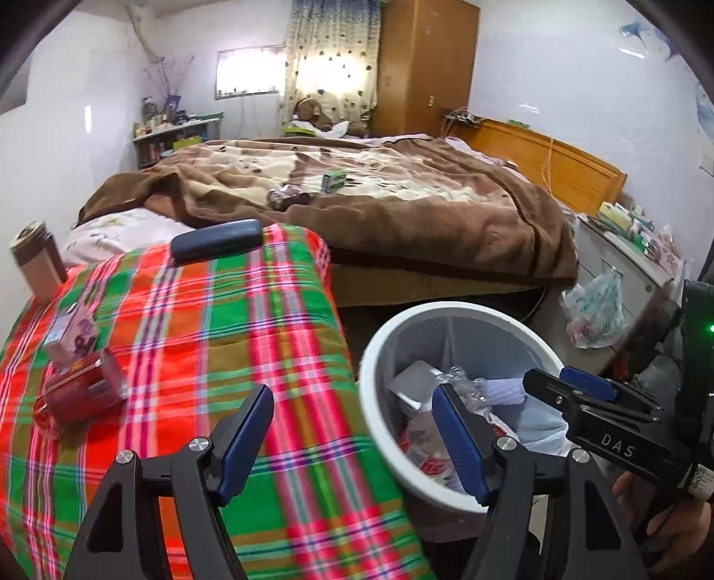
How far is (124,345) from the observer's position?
0.22 metres

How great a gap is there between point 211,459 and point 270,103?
9.222 ft

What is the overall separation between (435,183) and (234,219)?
82.5 centimetres

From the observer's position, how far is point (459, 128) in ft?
5.78

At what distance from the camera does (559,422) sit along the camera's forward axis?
213 mm

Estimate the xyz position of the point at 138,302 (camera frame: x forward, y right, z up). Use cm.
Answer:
(27.2, -27.5, -0.9)

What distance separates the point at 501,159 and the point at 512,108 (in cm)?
41.6

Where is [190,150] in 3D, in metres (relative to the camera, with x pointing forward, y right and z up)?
(1.221, -0.924, 0.808)

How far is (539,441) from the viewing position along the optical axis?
0.723 ft

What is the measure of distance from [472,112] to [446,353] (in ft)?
7.14

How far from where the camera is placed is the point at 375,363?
9.46 inches

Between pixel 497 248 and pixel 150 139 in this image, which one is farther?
pixel 150 139

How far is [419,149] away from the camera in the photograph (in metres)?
1.59

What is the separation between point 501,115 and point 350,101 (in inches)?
55.34

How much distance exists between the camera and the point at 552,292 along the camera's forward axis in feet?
2.81

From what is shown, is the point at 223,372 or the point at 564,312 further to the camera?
the point at 564,312

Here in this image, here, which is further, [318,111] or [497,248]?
[318,111]

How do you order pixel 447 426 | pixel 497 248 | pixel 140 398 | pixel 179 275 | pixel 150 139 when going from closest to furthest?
pixel 447 426
pixel 140 398
pixel 179 275
pixel 497 248
pixel 150 139

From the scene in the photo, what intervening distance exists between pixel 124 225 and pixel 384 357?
771 millimetres

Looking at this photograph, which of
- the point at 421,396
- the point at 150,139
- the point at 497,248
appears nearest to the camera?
the point at 421,396

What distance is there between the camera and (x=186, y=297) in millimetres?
290

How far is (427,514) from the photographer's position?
173mm

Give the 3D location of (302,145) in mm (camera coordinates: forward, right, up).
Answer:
(1375, -294, 803)
